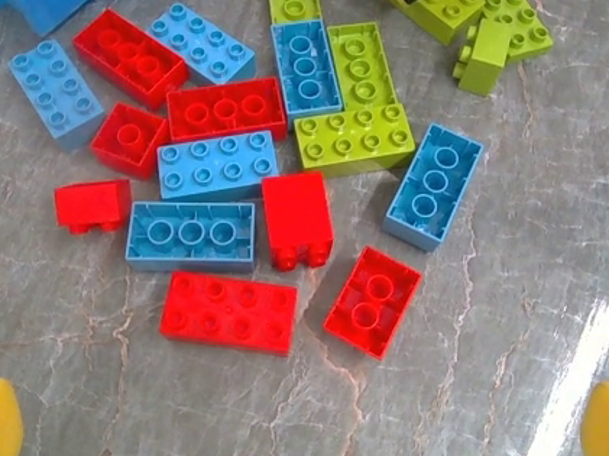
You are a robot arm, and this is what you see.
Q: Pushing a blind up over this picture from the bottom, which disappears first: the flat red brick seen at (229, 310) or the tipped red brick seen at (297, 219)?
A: the flat red brick
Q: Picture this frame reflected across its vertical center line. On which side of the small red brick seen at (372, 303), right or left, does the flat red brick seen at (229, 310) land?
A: right
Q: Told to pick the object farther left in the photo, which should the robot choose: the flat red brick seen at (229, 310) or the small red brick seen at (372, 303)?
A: the flat red brick
